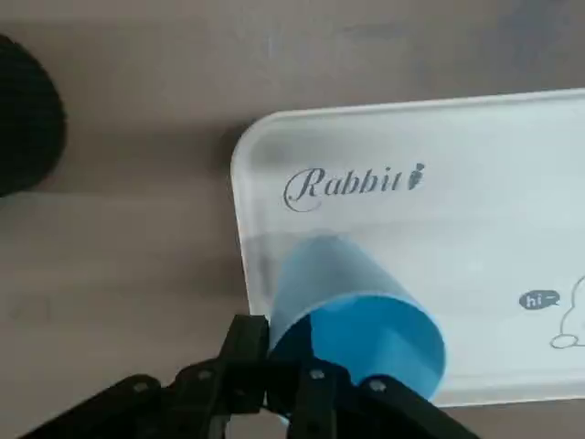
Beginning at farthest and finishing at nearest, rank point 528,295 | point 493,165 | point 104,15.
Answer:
1. point 528,295
2. point 493,165
3. point 104,15

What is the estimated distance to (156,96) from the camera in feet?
0.671

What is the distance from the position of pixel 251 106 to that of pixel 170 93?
0.156 feet

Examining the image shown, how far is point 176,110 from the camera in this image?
0.207m

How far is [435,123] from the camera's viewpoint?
0.208 metres

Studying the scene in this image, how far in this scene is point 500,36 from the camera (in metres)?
0.195

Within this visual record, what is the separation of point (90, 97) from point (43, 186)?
0.216ft

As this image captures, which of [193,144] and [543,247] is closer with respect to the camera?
[193,144]

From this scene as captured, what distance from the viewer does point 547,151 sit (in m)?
0.214

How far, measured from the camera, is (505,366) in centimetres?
26.7

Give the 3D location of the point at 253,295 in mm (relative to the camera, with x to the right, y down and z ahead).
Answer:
(-29, 50, 243)

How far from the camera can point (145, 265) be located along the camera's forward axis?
0.240 metres

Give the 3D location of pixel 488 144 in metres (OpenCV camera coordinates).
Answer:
(0.117, -0.048, 0.212)

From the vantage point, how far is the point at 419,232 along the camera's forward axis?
23.1 centimetres

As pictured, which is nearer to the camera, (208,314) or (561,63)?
(561,63)

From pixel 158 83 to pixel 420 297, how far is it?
0.218 m

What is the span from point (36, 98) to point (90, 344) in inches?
6.82

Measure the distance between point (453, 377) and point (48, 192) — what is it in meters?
0.315

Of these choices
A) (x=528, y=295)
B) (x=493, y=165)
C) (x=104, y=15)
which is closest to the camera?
(x=104, y=15)

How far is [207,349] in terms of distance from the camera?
26.2 centimetres

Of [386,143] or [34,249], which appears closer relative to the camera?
[386,143]

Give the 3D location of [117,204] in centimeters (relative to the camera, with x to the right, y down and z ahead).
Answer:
(-11.4, -1.2, 22.6)

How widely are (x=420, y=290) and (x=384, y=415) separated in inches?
6.60
